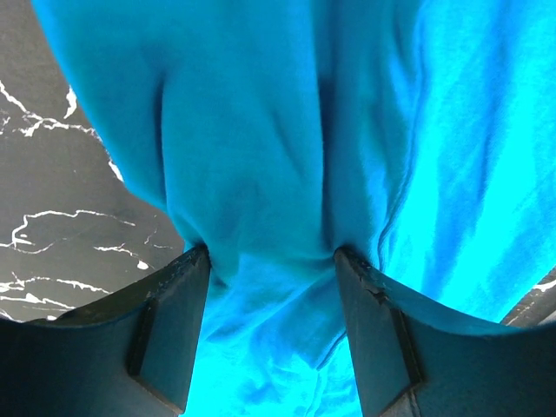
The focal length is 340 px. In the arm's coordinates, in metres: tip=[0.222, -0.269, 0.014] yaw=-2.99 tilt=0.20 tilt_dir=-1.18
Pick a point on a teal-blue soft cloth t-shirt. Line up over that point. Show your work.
Teal-blue soft cloth t-shirt: at (294, 129)
Going straight down, the gripper lands at: (274, 255)
Error right in the picture ≈ 0.006 m
Error up in the picture ≈ 0.059 m
Picture right, in the arm's axes = (cos(yaw), sin(yaw)) = (cos(-2.99), sin(-2.99)) = (-0.989, -0.151)
Picture up, in the arm's axes = (-sin(yaw), cos(yaw)) = (0.151, -0.989)
Move = error right × picture right + error up × picture up = 0.006 × (-0.989, -0.151) + 0.059 × (0.151, -0.989) = (0.003, -0.059) m
Target = tip + move = (0.222, -0.269) + (0.003, -0.059) = (0.225, -0.328) m
Length of the move = √(0.003² + (-0.059)²) = 0.059 m
Lined up to begin with (within 0.02 m)? 0.059 ≥ 0.02, so no
